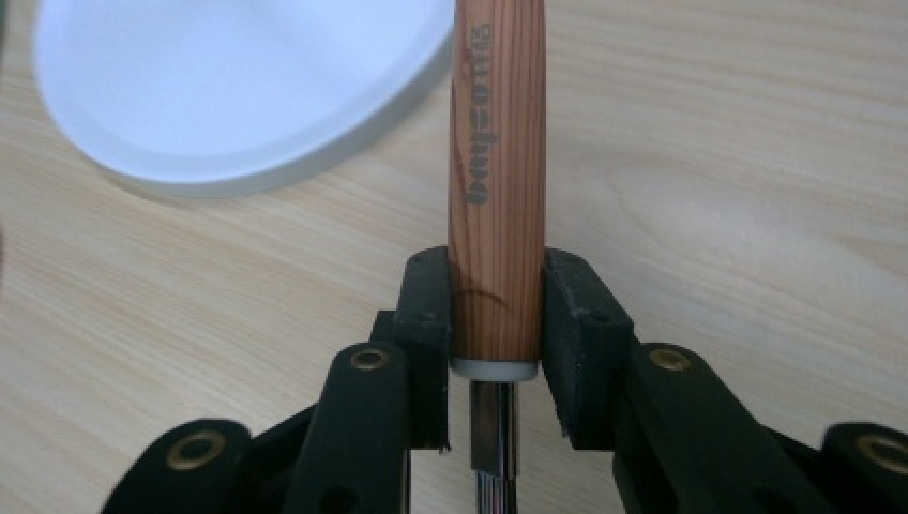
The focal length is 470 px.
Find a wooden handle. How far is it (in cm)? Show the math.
Position in the image: (495, 223)
Edge pixels: (450, 180), (542, 180)
Size in pixels = 542 - 450 = 92 px
Physical size ≈ 1.7 cm
Distance = focal length · physical size / size in pixels = 470 · 1.7 / 92 = 8.7 cm
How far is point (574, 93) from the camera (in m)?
0.167
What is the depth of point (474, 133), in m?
0.084
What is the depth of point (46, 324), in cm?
18.2
